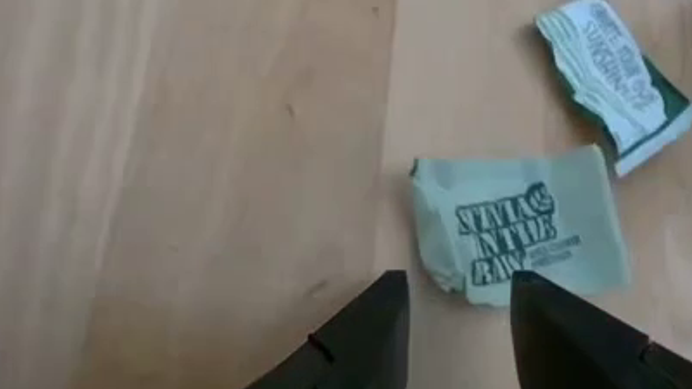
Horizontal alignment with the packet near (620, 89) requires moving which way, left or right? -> I'm going with right.
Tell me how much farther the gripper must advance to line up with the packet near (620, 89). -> Looks like 6.4 cm.
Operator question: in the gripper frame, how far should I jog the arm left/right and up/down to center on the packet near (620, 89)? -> It's 5.3 cm right and 2.8 cm up in the gripper's frame.
